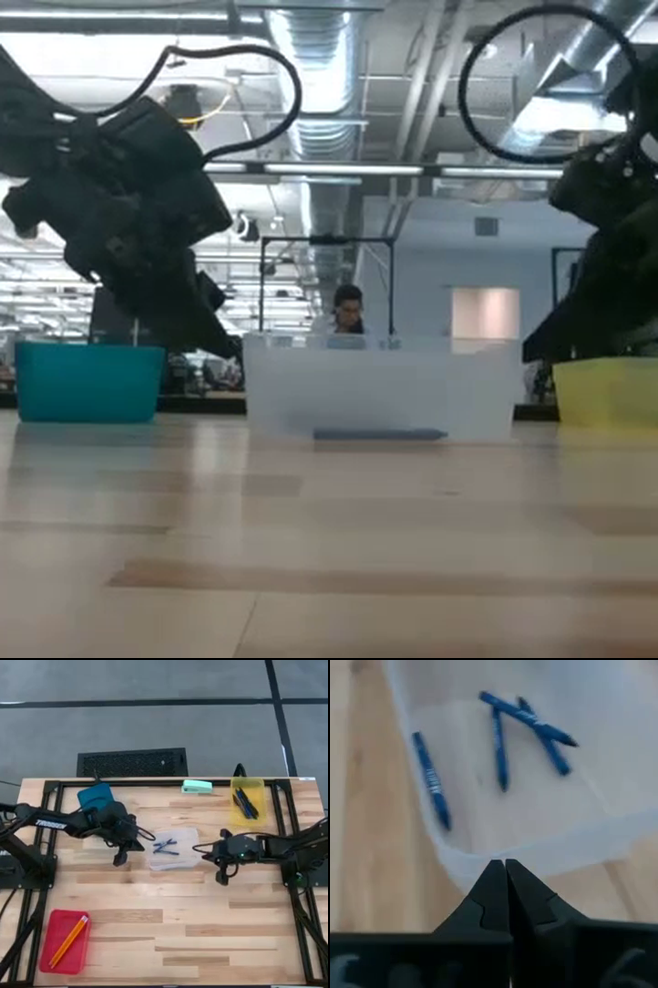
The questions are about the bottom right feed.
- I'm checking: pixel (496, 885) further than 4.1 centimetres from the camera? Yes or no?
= Yes
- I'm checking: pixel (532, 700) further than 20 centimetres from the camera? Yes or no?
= Yes
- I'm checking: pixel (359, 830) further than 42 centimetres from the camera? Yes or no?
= No
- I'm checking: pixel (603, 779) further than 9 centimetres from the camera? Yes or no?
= Yes
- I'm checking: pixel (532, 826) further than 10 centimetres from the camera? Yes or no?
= Yes
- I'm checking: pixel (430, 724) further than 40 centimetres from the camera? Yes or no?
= No
